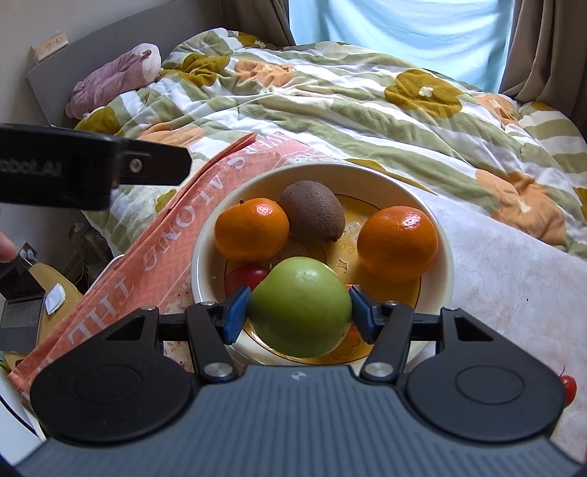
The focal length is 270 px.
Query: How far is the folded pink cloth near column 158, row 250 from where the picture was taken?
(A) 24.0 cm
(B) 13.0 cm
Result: (A)
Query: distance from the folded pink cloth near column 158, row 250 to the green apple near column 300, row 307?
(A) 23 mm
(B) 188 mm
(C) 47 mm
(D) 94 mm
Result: (B)
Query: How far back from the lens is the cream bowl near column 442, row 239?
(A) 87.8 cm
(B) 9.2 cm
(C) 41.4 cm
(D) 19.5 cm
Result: (D)
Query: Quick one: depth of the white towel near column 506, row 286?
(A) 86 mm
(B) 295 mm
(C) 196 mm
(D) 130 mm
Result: (C)
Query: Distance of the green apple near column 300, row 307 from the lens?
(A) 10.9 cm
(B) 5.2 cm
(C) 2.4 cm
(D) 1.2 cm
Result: (A)
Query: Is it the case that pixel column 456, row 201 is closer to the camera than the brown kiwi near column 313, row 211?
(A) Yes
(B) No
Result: (B)
